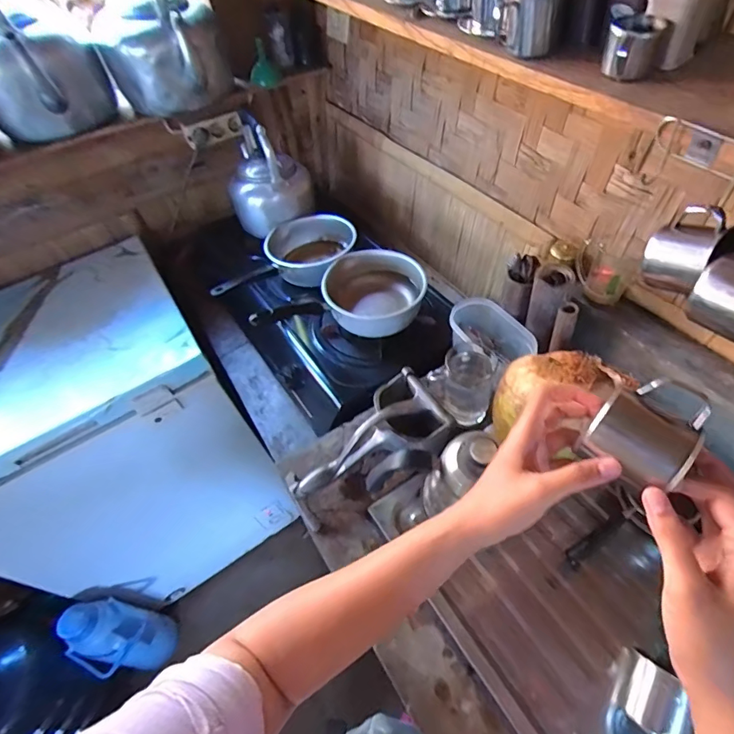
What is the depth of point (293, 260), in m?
0.900
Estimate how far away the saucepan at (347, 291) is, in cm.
83.6
